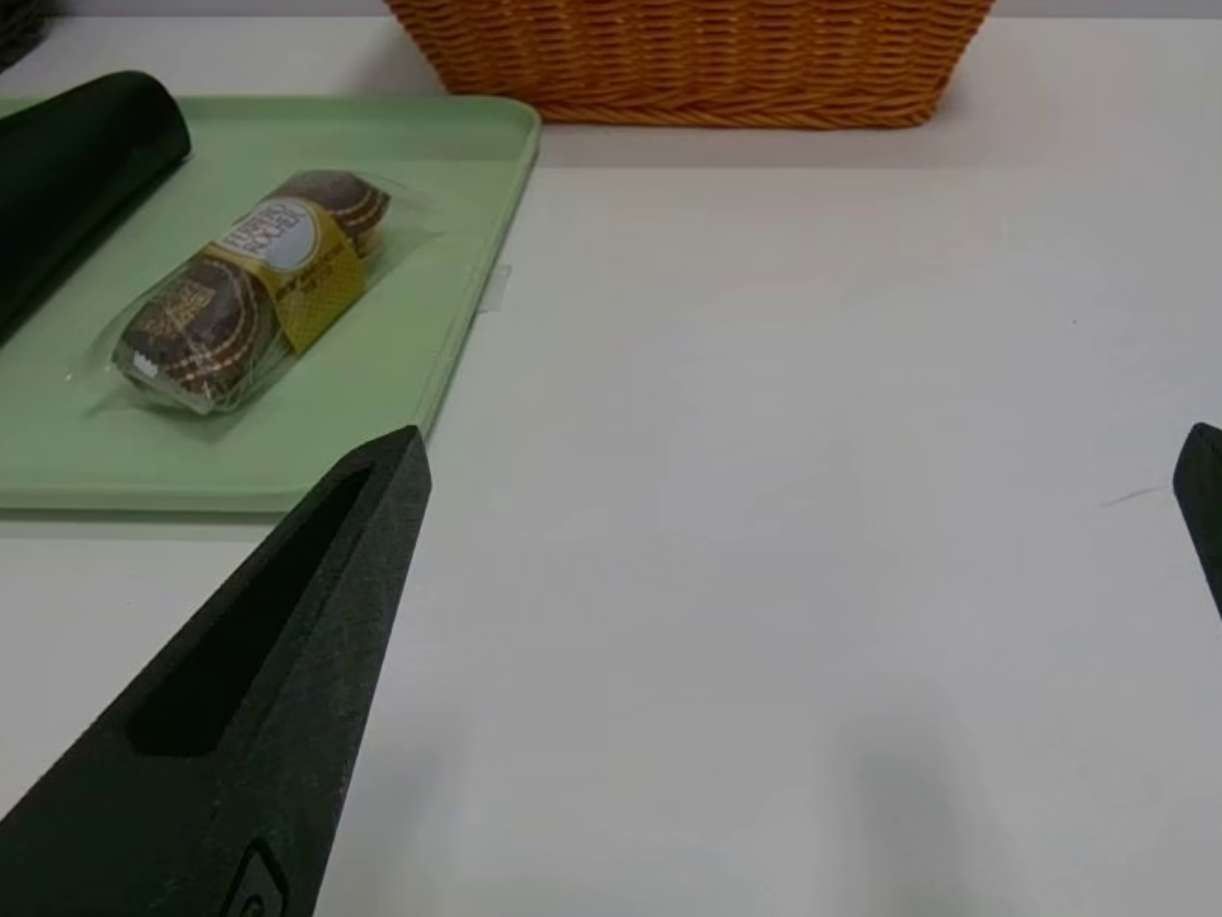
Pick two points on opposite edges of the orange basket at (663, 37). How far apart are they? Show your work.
True size ≈ 23.9 cm
Edges: (413, 38), (970, 38)
Size in pixels = 970 - 413 = 557 px
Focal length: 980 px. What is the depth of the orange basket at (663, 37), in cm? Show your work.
Depth = focal length · true size / size in pixels = 980 · 23.9 / 557 = 42.1 cm
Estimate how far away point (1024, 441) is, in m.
0.289
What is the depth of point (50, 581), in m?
0.250
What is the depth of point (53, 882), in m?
0.062
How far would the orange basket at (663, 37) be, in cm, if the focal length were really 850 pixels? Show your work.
Depth = focal length · true size / size in pixels = 850 · 23.9 / 557 = 36.5 cm
